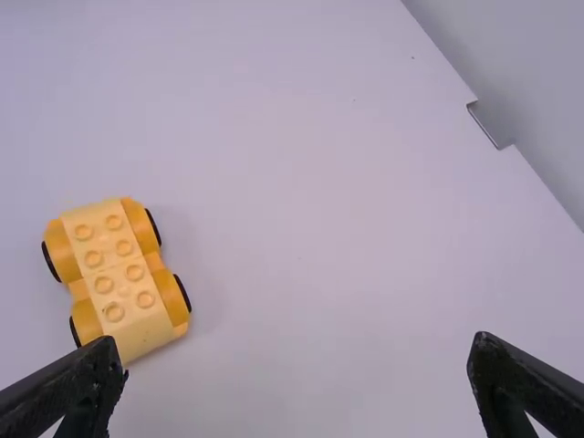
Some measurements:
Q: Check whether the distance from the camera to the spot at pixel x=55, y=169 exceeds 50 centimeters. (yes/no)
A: no
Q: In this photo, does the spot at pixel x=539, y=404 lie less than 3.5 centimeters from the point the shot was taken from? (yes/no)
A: no
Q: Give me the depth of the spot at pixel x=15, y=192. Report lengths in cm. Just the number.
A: 22.6
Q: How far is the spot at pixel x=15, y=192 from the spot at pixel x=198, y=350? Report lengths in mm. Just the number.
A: 155
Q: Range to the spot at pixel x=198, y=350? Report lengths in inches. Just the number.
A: 8.7
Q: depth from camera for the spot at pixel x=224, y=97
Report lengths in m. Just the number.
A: 0.306
